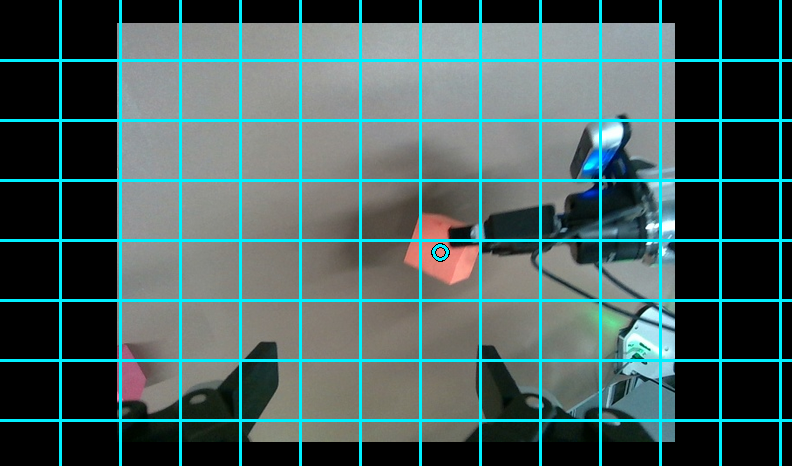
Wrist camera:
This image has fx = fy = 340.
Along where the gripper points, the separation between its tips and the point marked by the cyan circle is 22.2 cm.
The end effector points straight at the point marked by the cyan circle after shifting 5.6 cm to the right and 2.5 cm up.
